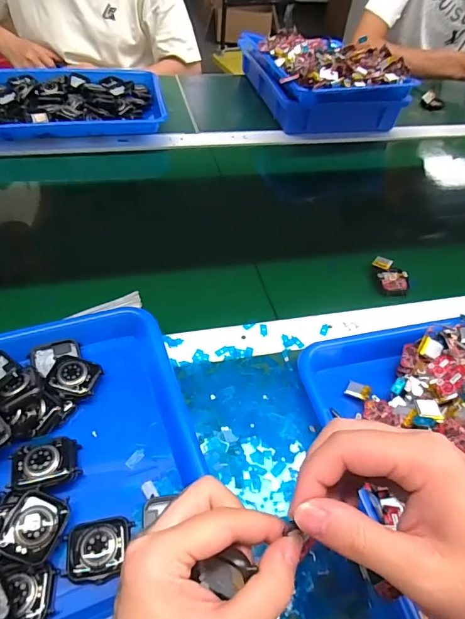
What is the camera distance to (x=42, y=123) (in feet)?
2.069

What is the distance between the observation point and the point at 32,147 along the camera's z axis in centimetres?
63.7

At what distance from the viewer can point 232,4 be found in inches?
81.69

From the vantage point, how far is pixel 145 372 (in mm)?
386

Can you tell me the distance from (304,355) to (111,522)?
0.700ft

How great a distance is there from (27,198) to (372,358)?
140.4 cm

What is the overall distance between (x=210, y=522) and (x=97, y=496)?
148mm

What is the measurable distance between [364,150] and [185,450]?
2.337ft

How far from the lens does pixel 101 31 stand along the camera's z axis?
3.032ft

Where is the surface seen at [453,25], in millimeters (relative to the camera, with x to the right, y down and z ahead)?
(546, -703, 1004)

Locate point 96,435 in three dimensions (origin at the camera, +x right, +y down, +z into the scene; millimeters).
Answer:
(-115, 107, 344)

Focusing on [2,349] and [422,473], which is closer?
[422,473]

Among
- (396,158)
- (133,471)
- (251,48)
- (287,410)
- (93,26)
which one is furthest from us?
(396,158)

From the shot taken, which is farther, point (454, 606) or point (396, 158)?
point (396, 158)

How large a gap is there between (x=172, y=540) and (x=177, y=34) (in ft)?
3.586

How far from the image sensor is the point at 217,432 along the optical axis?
358 millimetres

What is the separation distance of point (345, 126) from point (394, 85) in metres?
0.101

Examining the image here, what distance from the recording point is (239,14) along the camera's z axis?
2.125 meters

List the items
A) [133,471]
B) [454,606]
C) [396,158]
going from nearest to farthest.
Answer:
[454,606] → [133,471] → [396,158]

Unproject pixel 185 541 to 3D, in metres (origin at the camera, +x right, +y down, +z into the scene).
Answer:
(-0.022, 0.111, 0.194)

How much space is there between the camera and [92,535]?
28.9cm

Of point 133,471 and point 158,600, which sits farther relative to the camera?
point 133,471

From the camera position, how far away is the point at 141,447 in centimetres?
34.2
